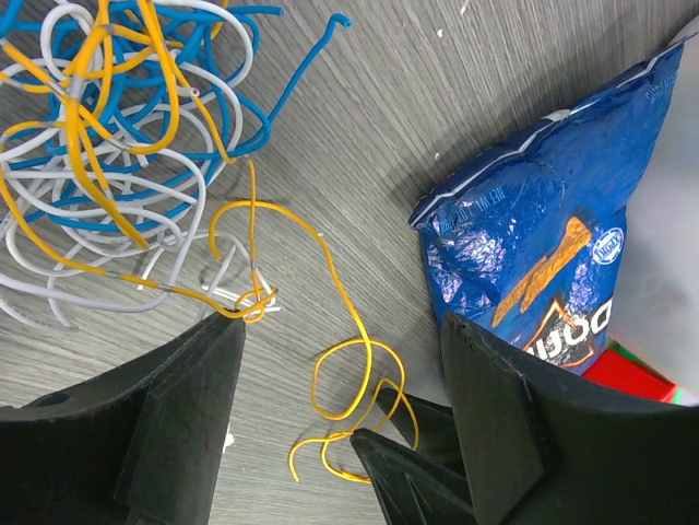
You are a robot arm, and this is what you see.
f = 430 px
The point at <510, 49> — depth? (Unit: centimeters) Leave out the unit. 20.7
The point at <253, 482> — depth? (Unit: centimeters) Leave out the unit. 26.5
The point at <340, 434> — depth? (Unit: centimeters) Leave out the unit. 29.1
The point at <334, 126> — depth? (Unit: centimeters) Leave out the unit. 17.6
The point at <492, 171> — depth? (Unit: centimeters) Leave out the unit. 20.9
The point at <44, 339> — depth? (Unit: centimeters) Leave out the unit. 15.3
